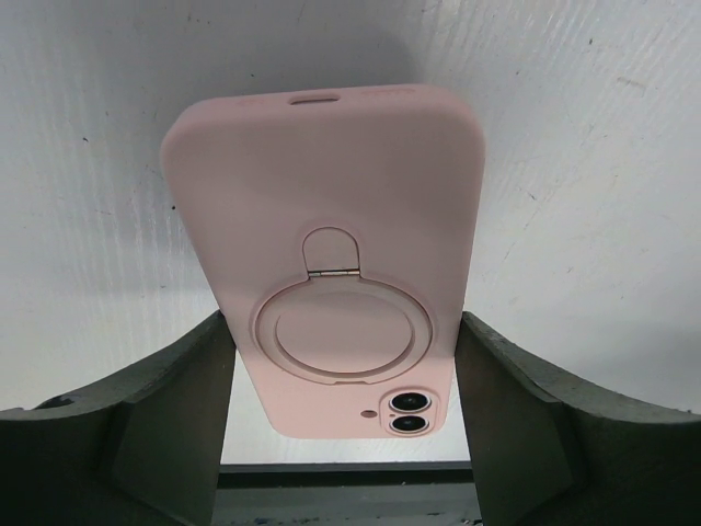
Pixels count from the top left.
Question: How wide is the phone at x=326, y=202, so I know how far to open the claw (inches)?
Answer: about 2.7 in

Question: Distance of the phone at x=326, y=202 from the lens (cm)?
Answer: about 9.6 cm

